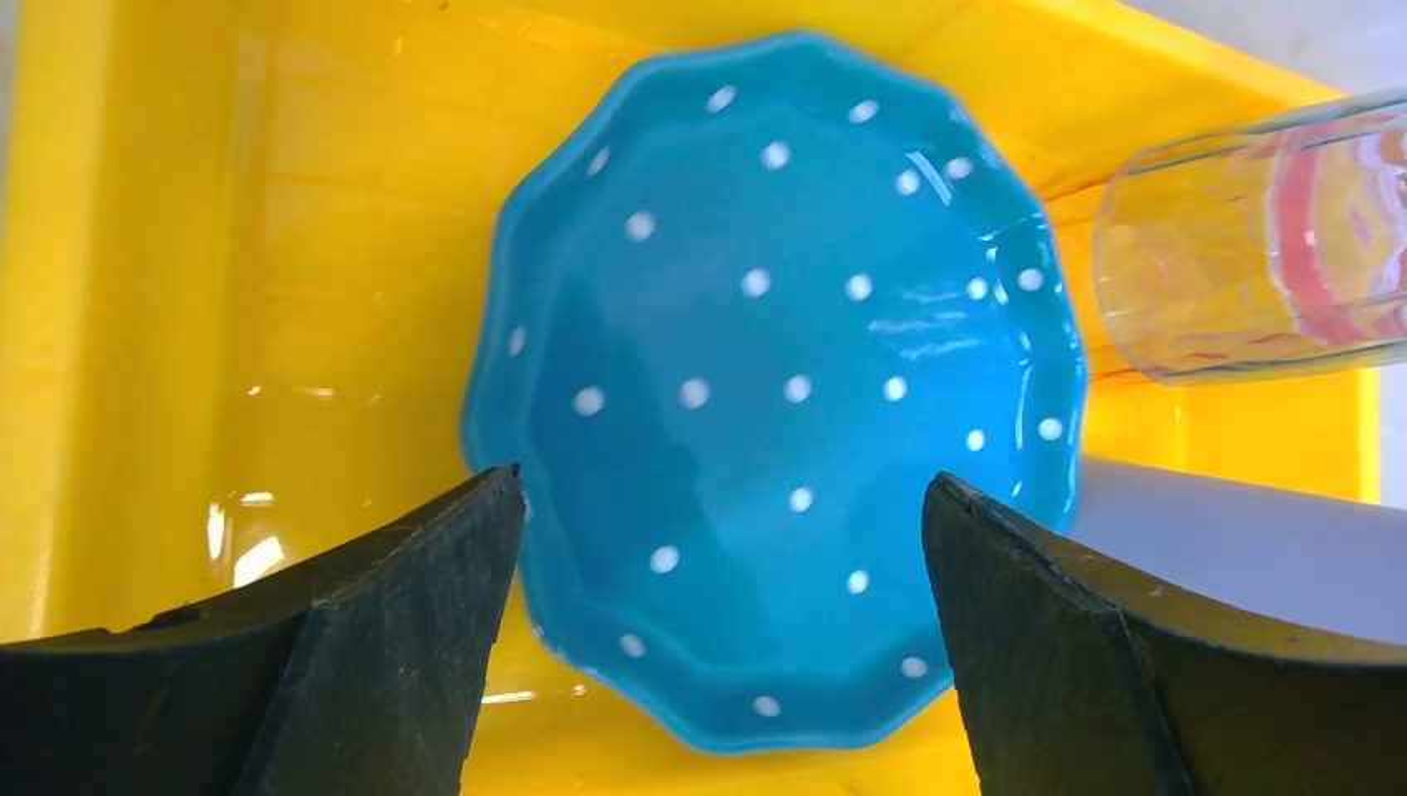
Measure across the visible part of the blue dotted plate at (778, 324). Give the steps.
Actual span ≈ 18.5 cm
Edge pixels: (569, 661), (965, 116)
Apparent span = √((965 − 569)² + (661 − 116)²) = 674 px
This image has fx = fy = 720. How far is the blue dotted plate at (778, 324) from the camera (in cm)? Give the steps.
Depth = focal length × actual span ÷ apparent span = 720 × 18.5 ÷ 674 = 19.8 cm
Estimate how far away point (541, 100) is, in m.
0.193
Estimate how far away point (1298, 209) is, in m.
0.184
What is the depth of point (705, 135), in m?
0.193
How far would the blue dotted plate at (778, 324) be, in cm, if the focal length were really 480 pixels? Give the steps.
Depth = focal length × actual span ÷ apparent span = 480 × 18.5 ÷ 674 = 13.2 cm
